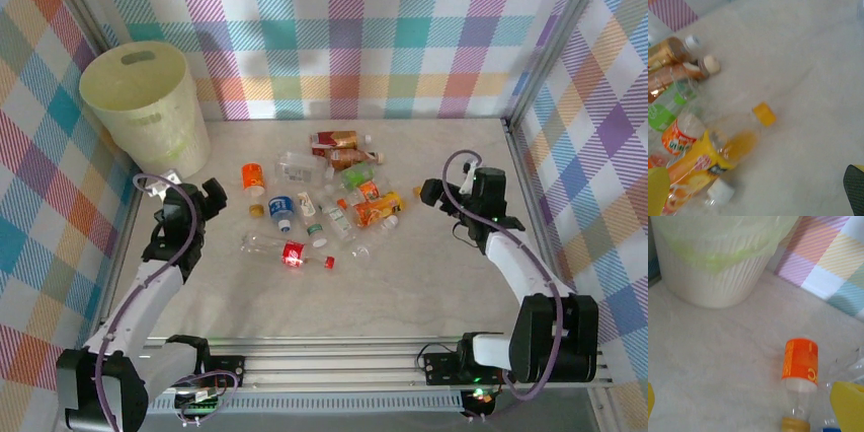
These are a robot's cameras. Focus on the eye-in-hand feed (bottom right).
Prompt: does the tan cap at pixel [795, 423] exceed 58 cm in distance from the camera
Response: No

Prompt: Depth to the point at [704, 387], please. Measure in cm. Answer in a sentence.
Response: From the lens, the point at [704, 387] is about 26.9 cm away.

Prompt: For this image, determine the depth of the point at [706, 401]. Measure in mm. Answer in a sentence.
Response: The camera is separated from the point at [706, 401] by 259 mm.

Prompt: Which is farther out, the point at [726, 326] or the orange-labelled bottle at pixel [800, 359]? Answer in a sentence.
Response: Checking the point at [726, 326] against the orange-labelled bottle at pixel [800, 359], the farther from the camera turns out to be the point at [726, 326].

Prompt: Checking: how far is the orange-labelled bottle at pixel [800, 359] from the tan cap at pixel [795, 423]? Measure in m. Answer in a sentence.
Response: The actual distance between the orange-labelled bottle at pixel [800, 359] and the tan cap at pixel [795, 423] is close to 0.095 m.

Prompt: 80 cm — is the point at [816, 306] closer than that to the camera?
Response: Yes

